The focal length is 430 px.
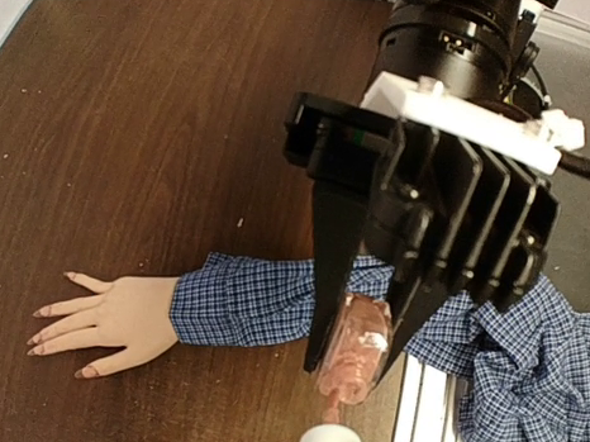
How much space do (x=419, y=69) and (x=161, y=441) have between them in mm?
380

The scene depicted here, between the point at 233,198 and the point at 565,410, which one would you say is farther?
the point at 233,198

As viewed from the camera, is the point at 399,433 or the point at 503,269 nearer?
the point at 503,269

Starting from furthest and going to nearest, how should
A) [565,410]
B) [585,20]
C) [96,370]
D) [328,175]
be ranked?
[585,20] > [96,370] > [565,410] > [328,175]

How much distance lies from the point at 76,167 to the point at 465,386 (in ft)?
1.62

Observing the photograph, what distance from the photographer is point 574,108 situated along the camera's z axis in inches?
18.28

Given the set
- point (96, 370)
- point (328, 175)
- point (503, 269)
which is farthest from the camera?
point (96, 370)

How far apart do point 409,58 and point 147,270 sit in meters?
0.35

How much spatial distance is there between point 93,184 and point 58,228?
66 mm

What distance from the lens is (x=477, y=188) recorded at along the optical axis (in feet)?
0.23

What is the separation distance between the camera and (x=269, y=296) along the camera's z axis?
1.154 ft

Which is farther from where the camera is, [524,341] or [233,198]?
[233,198]

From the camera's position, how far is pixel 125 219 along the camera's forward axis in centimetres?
44.3

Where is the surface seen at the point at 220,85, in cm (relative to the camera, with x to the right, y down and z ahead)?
(-9.2, -16.6, 50.2)

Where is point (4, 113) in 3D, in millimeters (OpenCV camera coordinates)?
(-433, -164, 524)

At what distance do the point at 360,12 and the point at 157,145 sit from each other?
32.4cm

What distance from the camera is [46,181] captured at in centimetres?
47.2

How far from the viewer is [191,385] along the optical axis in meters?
0.38

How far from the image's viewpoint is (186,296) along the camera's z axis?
0.35 metres

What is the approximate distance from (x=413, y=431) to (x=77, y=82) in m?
0.59

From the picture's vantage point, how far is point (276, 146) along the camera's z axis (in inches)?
18.24

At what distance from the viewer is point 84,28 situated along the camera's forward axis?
1.878 ft

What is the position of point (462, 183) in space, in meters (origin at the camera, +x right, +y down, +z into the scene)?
(0.028, -0.007, 0.067)
